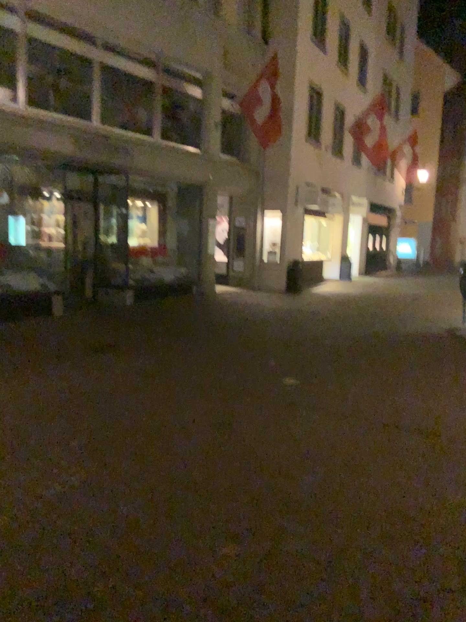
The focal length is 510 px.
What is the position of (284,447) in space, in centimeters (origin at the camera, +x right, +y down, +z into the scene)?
(40, 109, 392)

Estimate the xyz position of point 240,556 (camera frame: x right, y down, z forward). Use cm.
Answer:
(4, 126, 257)

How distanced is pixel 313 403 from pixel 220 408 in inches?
34.7

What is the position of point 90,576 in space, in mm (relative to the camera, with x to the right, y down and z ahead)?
(-682, 1301, 2469)

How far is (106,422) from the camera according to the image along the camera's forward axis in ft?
15.3

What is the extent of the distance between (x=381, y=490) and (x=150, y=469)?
5.14ft

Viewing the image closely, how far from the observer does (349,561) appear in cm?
248

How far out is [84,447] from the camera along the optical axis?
411 cm

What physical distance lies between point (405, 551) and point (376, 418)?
1.98 meters

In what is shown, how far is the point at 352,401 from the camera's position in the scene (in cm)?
494

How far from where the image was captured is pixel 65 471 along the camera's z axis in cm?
367

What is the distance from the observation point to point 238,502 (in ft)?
10.2

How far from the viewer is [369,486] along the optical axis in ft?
10.6

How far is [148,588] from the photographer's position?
2.37 meters

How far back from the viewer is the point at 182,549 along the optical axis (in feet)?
8.69
